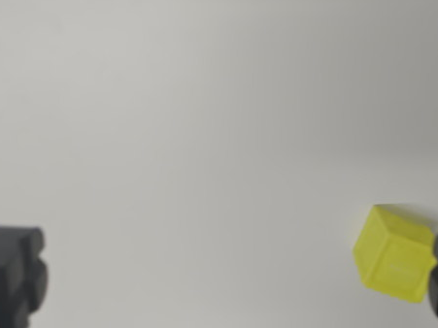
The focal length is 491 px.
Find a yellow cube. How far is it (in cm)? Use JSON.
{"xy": [394, 253], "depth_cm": 42.4}
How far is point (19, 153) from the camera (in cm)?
46.9
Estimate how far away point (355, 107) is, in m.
0.45
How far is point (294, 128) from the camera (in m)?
0.45
